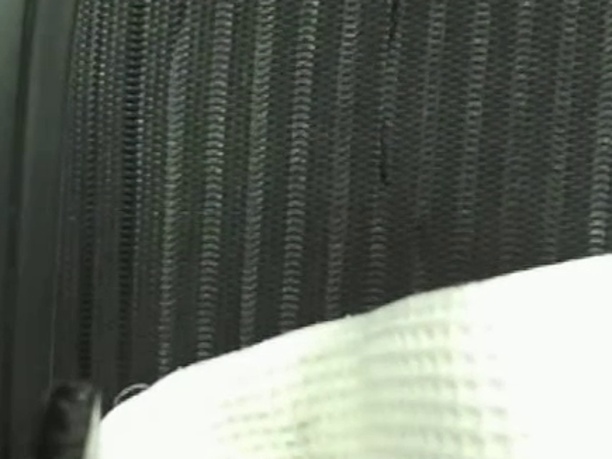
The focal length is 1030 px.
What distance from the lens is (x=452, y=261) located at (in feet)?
0.865

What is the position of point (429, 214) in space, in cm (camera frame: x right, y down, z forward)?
(3.0, -0.3, 26.4)

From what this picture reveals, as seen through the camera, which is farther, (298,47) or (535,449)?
(298,47)

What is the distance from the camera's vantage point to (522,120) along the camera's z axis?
265mm

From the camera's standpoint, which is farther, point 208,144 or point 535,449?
point 208,144

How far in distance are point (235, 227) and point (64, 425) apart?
13.3 cm

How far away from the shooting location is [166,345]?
0.266 m

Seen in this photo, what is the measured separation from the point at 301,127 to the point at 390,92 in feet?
0.078

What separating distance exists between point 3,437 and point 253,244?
0.081m

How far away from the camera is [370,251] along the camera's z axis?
0.265m

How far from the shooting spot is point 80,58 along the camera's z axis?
0.849ft

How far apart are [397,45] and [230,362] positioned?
0.296ft

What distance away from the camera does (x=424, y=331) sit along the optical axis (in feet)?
0.715

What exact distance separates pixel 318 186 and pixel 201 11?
2.10 inches

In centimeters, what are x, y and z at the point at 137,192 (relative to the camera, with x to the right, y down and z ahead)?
(-4.4, -1.0, 26.5)

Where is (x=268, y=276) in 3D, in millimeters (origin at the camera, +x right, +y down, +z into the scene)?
(-10, 12, 266)

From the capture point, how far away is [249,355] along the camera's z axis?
0.827 ft

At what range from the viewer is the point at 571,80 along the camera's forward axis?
0.266 meters

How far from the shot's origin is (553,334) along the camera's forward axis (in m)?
0.215

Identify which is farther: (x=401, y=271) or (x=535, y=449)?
(x=401, y=271)

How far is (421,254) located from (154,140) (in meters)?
0.074
